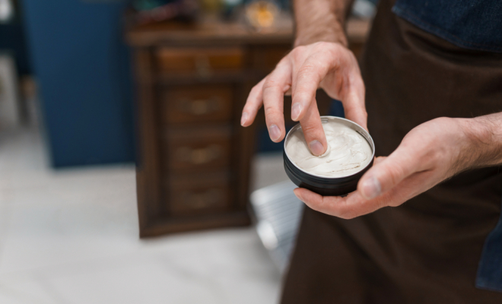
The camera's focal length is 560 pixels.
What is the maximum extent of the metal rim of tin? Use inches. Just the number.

3.4

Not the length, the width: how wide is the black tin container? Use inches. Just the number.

3.1

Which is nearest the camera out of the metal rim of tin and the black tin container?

black tin container

